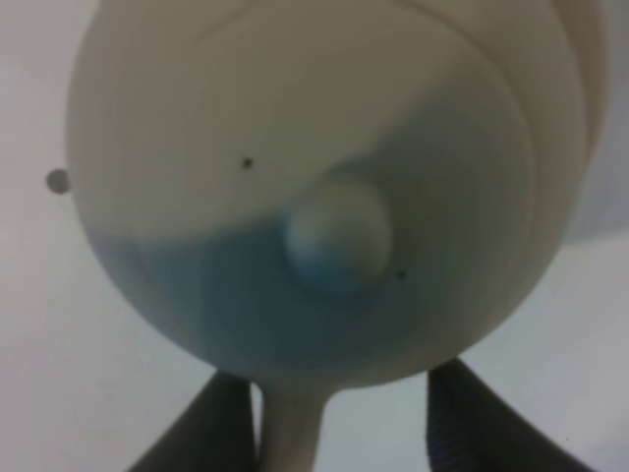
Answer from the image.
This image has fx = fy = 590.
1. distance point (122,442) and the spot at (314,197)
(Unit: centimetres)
15.0 centimeters
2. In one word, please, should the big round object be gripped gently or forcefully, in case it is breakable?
Gently
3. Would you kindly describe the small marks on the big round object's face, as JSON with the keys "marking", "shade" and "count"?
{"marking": "small dots", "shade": "dark", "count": 2}
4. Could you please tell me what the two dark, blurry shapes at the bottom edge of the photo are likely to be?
They are most likely the fingers of the gripper.
